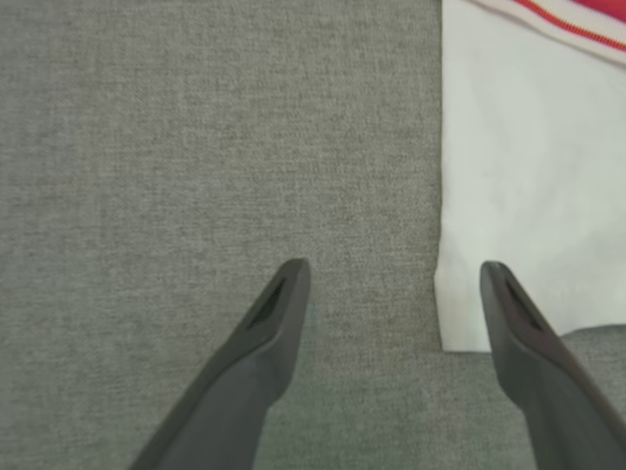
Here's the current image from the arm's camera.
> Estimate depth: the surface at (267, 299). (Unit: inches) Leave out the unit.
3.7
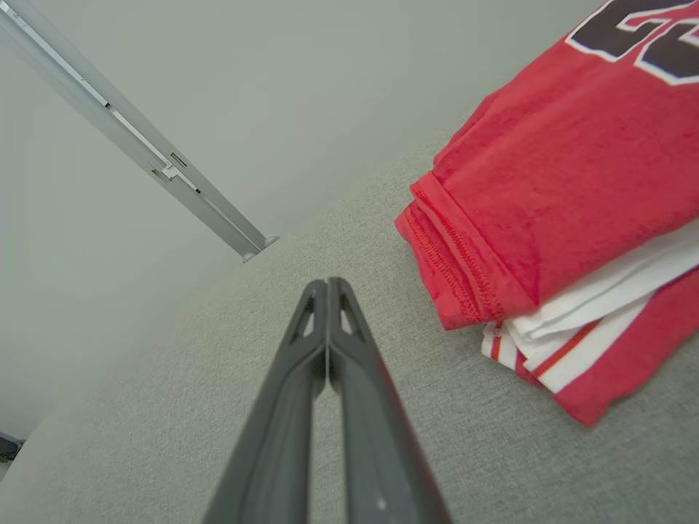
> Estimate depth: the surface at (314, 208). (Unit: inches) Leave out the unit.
31.5
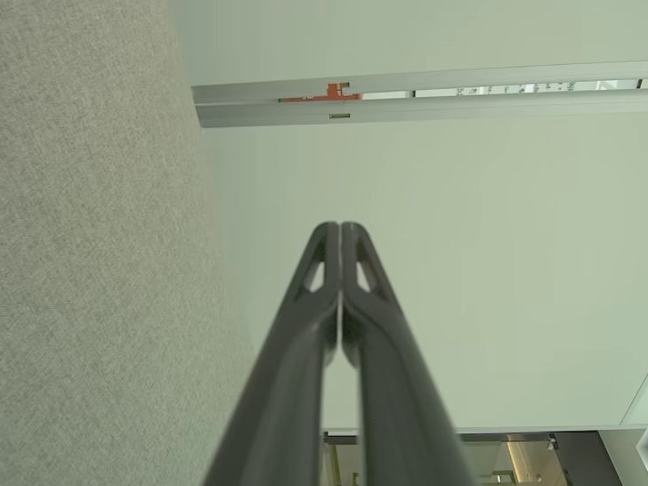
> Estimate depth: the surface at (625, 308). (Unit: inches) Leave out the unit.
38.2
